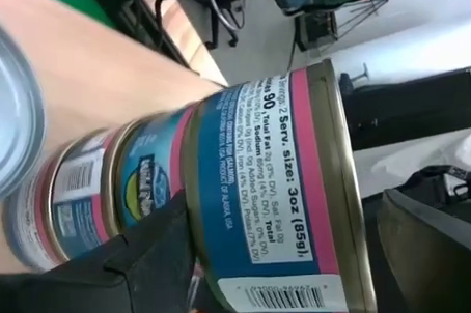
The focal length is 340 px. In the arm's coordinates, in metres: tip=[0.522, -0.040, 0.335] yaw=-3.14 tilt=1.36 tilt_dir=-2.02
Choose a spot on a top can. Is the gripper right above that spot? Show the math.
Top can: at (275, 208)
Going straight down, the gripper lands at: (1, 281)
Gap right in the image ≈ -0.014 m, after correcting for the viewing angle (in raw pixels, the point is right of the landing spot)
Gap up in the image ≈ -0.009 m, after correcting for the viewing angle (in raw pixels, the point is above the landing spot)
Image right, in the arm's axes = (cos(yaw), sin(yaw)) = (cos(-3.14), sin(-3.14)) = (-1.000, -0.002)
Image up, in the arm's axes = (-sin(yaw), cos(yaw)) = (0.002, -1.000)
Move = gap right * image right + gap up * image up = -0.014 * (-1.000, -0.002) + (-0.009) * (0.002, -1.000) = (0.014, 0.009) m
Goal = tip + move = (0.522, -0.040) + (0.014, 0.009) = (0.536, -0.031) m
Distance to move = sqrt(0.014^2 + 0.009^2) = 0.017 m
Lined up (within 0.02 m)? 0.017 < 0.02, so yes
